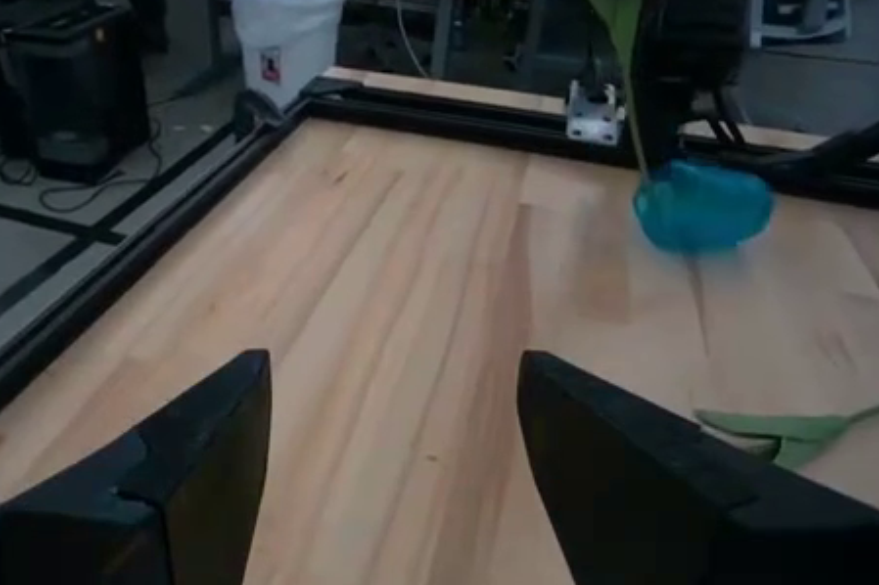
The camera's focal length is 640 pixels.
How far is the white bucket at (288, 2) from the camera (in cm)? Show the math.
True span ≈ 37.7 cm
Edges: (238, 32), (335, 46)
Span in pixels = √((335 − 238)² + (46 − 32)²) = 98 px
Distance = focal length × true span ÷ span in pixels = 640 × 37.7 ÷ 98 = 246.2 cm
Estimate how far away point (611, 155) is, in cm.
63.8
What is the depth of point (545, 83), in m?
2.743
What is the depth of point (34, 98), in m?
2.175
